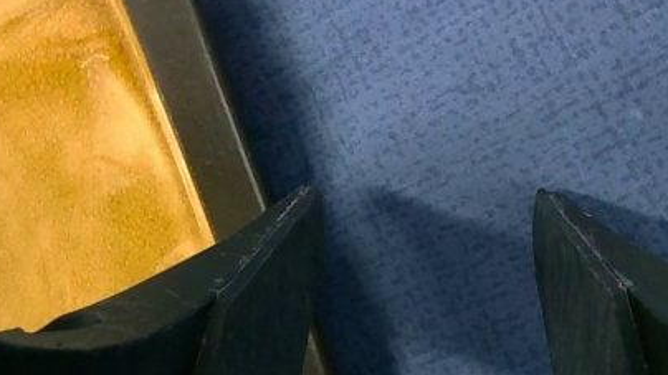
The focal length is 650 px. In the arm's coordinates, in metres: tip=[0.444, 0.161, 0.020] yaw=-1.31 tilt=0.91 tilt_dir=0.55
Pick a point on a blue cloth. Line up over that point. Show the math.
Blue cloth: pixel (610, 32)
Spot straight below the gripper: (436, 198)
Offset right in the image ≈ 0.041 m
Offset up in the image ≈ 0.038 m
Image right, in the arm's axes = (cos(yaw), sin(yaw)) = (cos(-1.31), sin(-1.31)) = (0.258, -0.966)
Image up, in the arm's axes = (-sin(yaw), cos(yaw)) = (0.966, 0.258)
Move = offset right × image right + offset up × image up = 0.041 × (0.258, -0.966) + 0.038 × (0.966, 0.258) = (0.047, -0.030) m
Target = tip + move = (0.444, 0.161) + (0.047, -0.030) = (0.491, 0.131) m
Length of the move = √(0.047² + (-0.030)²) = 0.056 m
Already lined up (within 0.02 m)? 0.056 ≥ 0.02, so no
